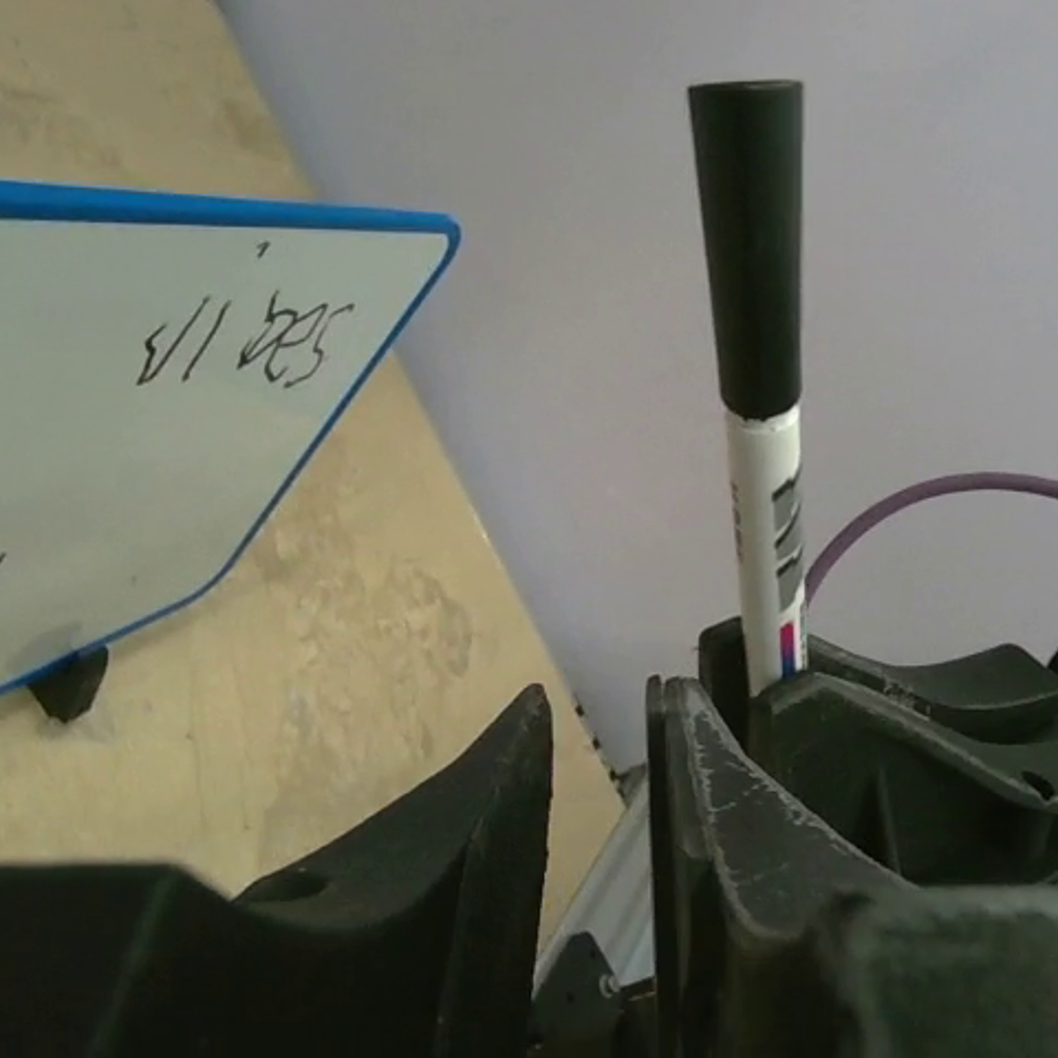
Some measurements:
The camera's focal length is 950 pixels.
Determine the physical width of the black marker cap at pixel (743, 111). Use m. roughly 0.011m
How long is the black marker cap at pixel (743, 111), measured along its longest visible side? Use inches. Probably 1.6in.
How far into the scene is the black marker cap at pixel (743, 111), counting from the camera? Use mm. 99mm from the camera.
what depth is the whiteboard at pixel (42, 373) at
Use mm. 216mm or so.
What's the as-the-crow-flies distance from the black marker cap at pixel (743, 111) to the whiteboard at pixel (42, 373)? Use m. Around 0.191m.
